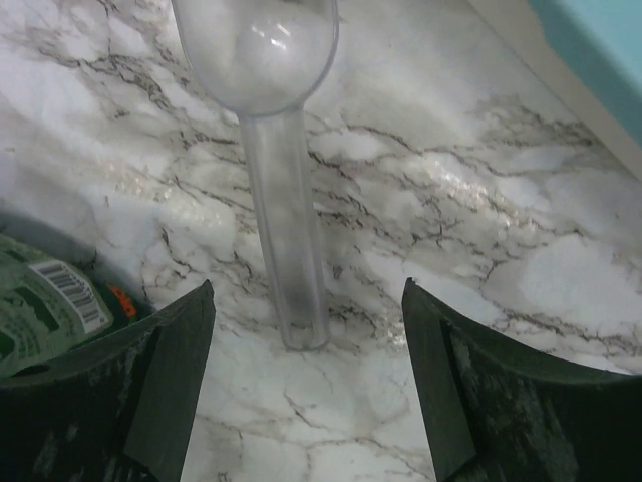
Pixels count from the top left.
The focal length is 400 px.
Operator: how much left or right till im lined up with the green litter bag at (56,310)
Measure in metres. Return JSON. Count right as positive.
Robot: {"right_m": -0.10}
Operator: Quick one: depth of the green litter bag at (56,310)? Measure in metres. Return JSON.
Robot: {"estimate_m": 0.16}
